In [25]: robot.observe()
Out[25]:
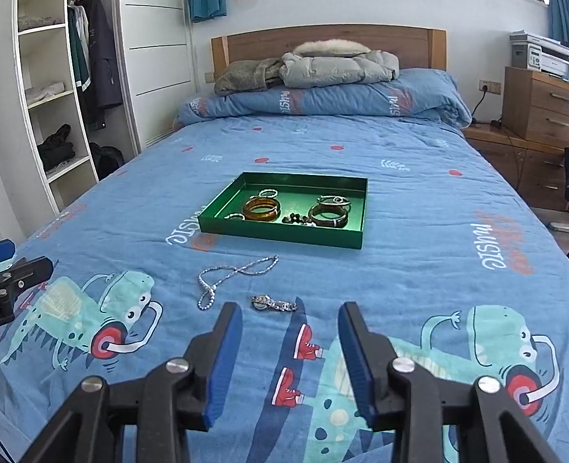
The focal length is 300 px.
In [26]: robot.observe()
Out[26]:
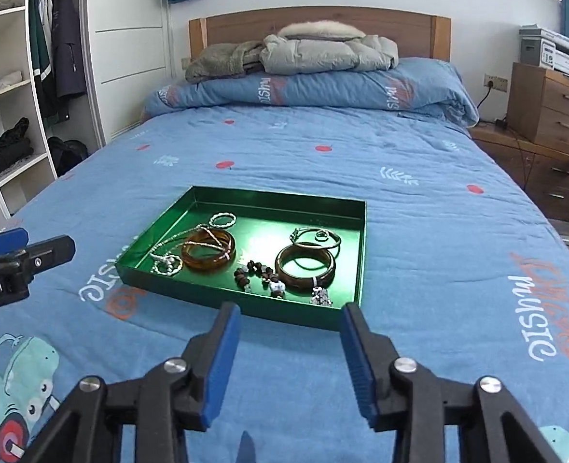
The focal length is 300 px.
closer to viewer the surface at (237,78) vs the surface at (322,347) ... The surface at (322,347)
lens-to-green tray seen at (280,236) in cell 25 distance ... 50.6 centimetres
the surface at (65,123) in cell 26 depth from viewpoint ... 128.2 centimetres
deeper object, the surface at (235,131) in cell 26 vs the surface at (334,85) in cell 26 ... The surface at (334,85) in cell 26
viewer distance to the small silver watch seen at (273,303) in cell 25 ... 38.6 centimetres
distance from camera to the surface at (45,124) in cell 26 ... 100.8 centimetres
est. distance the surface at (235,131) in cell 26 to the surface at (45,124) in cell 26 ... 101.7 centimetres
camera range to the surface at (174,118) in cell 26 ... 115.5 centimetres
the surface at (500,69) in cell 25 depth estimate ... 135.4 centimetres
